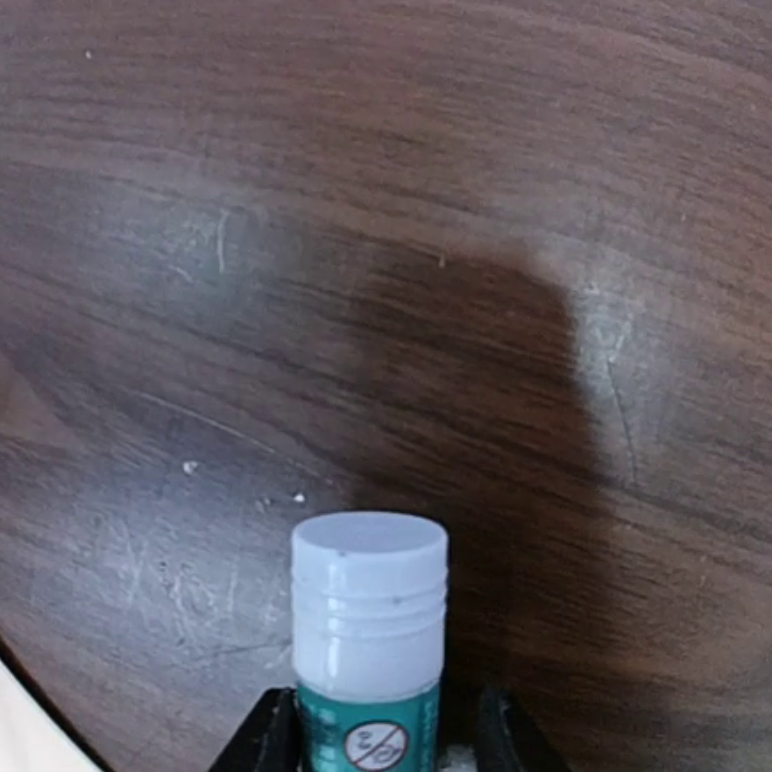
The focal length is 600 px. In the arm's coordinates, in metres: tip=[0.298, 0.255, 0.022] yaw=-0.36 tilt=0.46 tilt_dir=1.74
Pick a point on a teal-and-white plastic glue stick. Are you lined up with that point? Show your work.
Teal-and-white plastic glue stick: at (370, 571)
Spot straight below the gripper: (386, 721)
Gap right in the image ≈ 0.003 m
Gap up in the image ≈ 0.033 m
Image right, in the arm's axes = (cos(yaw), sin(yaw)) = (cos(-0.36), sin(-0.36)) = (0.936, -0.352)
Image up, in the arm's axes = (-sin(yaw), cos(yaw)) = (0.352, 0.936)
Move = gap right × image right + gap up × image up = 0.003 × (0.936, -0.352) + 0.033 × (0.352, 0.936) = (0.014, 0.030) m
New position = tip + move = (0.298, 0.255) + (0.014, 0.030) = (0.312, 0.285) m
Length of the move = √(0.014² + 0.030²) = 0.033 m
Lined up (within 0.02 m)? 0.033 ≥ 0.02, so no
